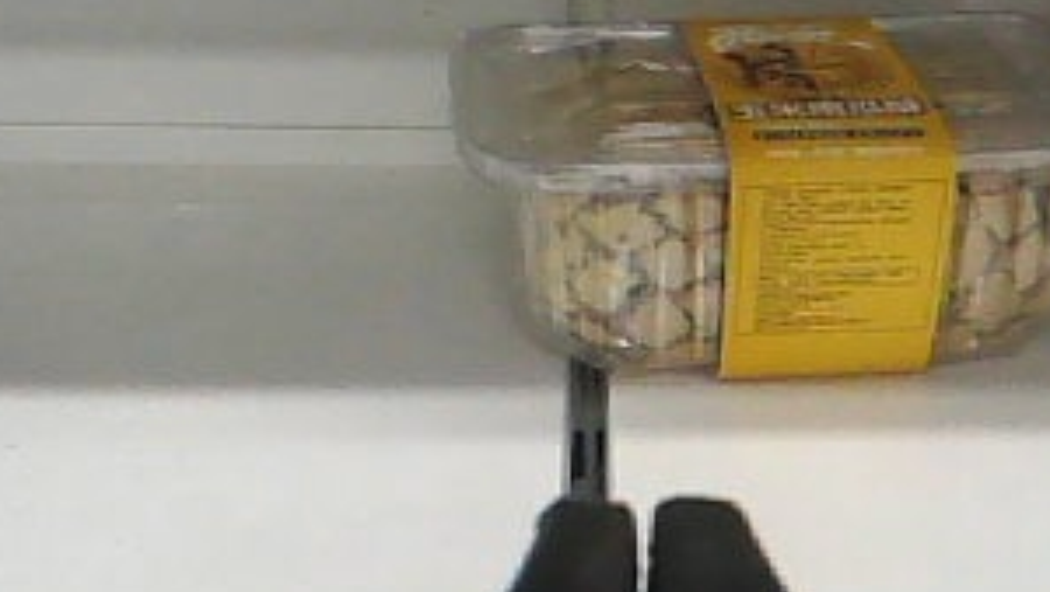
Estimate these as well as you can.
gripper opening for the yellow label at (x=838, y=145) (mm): 73
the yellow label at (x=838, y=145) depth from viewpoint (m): 0.547
